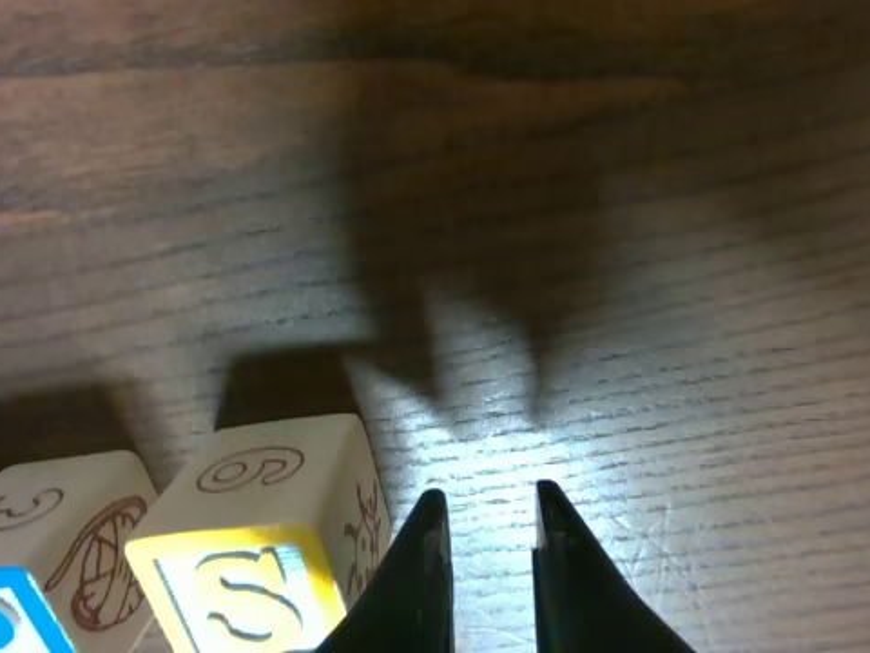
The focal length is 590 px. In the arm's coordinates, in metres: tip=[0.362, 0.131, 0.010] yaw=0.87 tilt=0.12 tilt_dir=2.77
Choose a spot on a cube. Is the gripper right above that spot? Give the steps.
Cube: pixel (258, 543)
Where the gripper would land: (479, 473)
Offset right in the image: about -0.031 m
Offset up in the image: about 0.006 m, ignoring height (the point only appears below the landing spot because of the viewpoint)
Image right, in the arm's axes = (cos(yaw), sin(yaw)) = (cos(0.87), sin(0.87)) = (0.645, 0.764)
Image up, in the arm's axes = (-sin(yaw), cos(yaw)) = (-0.764, 0.645)
Move = offset right * image right + offset up * image up = -0.031 * (0.645, 0.764) + 0.006 * (-0.764, 0.645) = (-0.025, -0.020) m
New position = tip + move = (0.362, 0.131) + (-0.025, -0.020) = (0.337, 0.111) m
Distance to move = sqrt((-0.025)^2 + (-0.020)^2) = 0.032 m
Lined up (within 0.02 m)? 0.032 >= 0.02, so no
